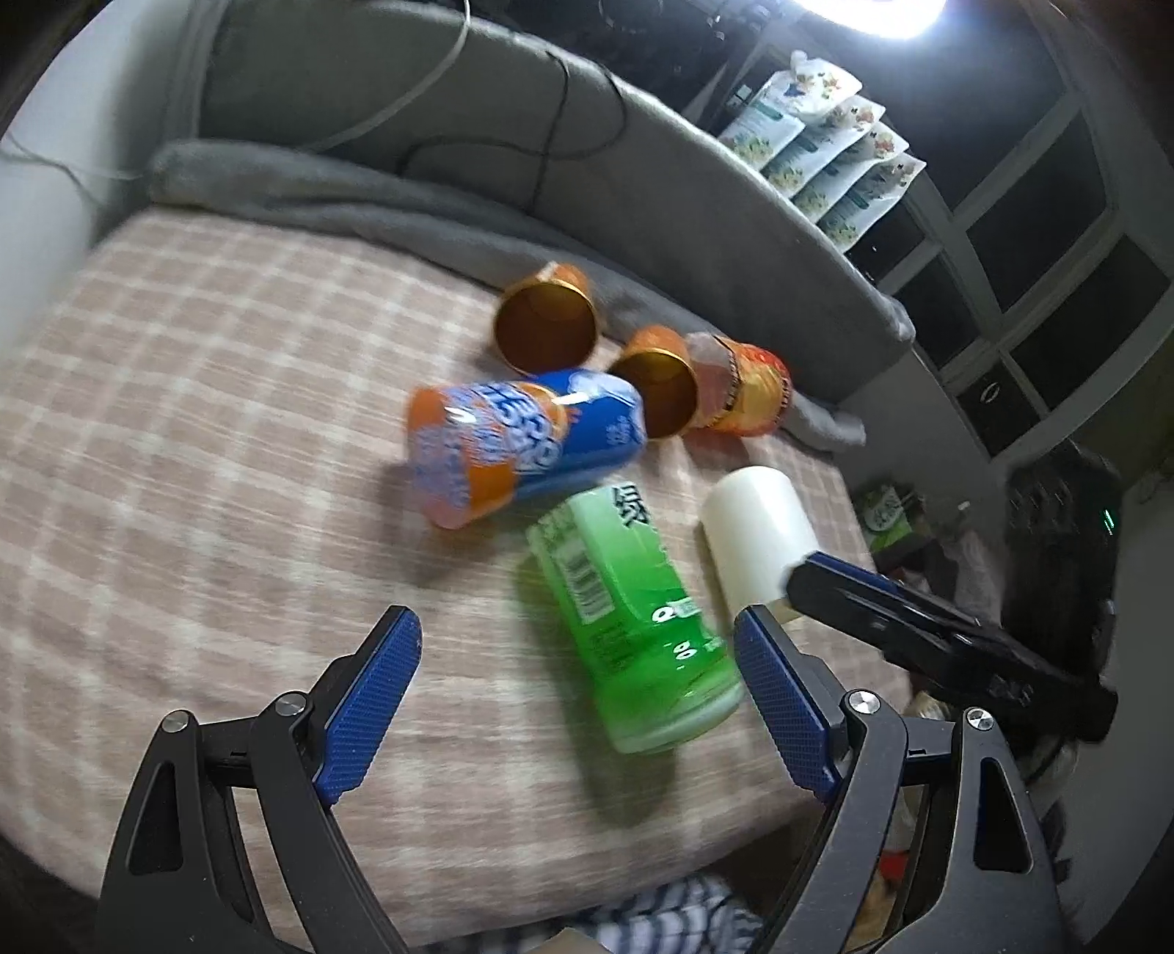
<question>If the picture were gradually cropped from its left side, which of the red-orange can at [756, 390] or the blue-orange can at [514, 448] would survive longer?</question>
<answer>the red-orange can</answer>
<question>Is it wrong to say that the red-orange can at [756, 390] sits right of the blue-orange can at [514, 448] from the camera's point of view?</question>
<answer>no</answer>
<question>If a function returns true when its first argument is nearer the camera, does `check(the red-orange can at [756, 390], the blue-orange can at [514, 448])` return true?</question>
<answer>no</answer>
